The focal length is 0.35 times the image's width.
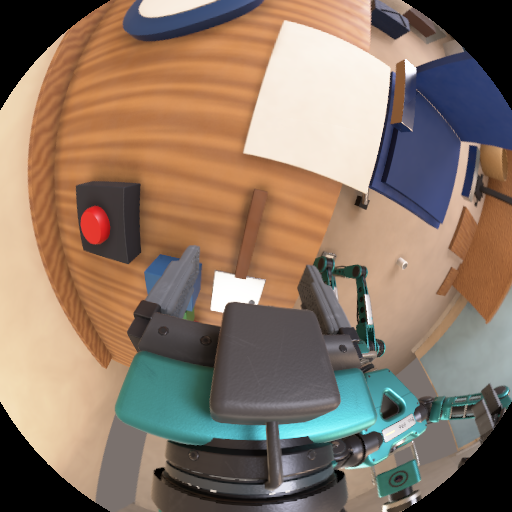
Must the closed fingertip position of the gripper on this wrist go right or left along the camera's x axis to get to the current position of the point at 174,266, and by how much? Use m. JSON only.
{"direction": "left", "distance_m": 0.052}

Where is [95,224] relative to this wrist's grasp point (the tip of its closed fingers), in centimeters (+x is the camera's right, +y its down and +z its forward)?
(-26.2, -6.4, 4.8)

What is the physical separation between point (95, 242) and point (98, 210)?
57 millimetres

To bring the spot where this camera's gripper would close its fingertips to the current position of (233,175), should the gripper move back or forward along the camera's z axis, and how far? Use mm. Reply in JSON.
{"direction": "forward", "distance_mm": 94}

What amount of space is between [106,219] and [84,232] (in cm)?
6.0

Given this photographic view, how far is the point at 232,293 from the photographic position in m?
0.352

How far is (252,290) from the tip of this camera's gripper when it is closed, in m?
0.199

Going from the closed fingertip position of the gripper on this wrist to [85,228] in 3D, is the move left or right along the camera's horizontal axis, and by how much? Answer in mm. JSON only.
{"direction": "left", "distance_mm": 296}

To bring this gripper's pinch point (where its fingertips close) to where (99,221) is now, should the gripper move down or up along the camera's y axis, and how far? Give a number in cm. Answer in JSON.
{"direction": "up", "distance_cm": 6.8}

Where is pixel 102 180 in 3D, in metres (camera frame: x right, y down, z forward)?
(-0.304, -0.150, 0.235)

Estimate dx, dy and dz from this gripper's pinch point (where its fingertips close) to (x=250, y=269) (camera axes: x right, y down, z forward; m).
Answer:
(-0.006, 0.014, 0.172)

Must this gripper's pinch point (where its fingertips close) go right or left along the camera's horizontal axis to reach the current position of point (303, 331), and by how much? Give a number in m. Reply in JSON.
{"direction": "right", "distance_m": 0.018}

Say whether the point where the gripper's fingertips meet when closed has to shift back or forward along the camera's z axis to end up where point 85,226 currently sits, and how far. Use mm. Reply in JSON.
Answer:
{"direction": "forward", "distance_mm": 47}

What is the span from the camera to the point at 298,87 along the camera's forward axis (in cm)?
17.8

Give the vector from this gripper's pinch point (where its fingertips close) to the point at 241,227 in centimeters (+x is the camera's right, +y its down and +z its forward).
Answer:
(-2.0, -5.9, 13.4)

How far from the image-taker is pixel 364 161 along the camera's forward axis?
0.758 ft

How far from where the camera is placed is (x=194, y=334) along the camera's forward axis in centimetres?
6.3

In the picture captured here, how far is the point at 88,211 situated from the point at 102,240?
58 mm

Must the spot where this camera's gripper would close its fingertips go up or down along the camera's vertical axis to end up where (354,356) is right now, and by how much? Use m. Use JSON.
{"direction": "down", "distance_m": 0.035}

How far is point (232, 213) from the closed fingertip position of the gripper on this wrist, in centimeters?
15.1
